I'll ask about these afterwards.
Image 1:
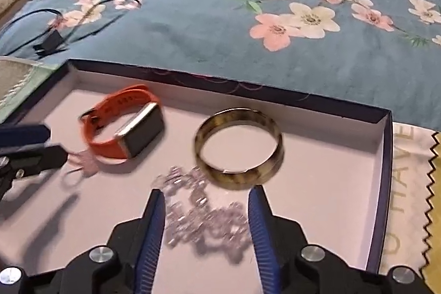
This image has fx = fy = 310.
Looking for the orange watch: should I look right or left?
Left
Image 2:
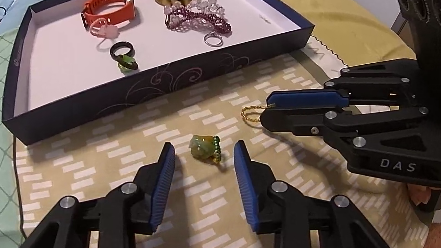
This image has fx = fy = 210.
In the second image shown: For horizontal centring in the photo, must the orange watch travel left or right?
Right
